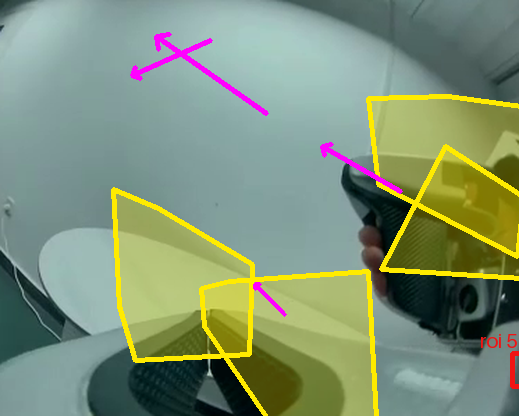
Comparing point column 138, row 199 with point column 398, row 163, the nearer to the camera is point column 398, row 163.
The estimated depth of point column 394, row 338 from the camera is ninety-three centimetres.
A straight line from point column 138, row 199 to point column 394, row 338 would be one hundred forty-four centimetres long.
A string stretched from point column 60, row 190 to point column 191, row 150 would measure seventy-six centimetres.
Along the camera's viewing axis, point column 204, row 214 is eighty-five centimetres out.
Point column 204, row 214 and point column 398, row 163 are seventy-nine centimetres apart.
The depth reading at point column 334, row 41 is ninety-one centimetres.
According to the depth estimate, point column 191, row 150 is eighty-five centimetres from the camera.
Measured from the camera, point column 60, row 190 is seventy-nine centimetres away.
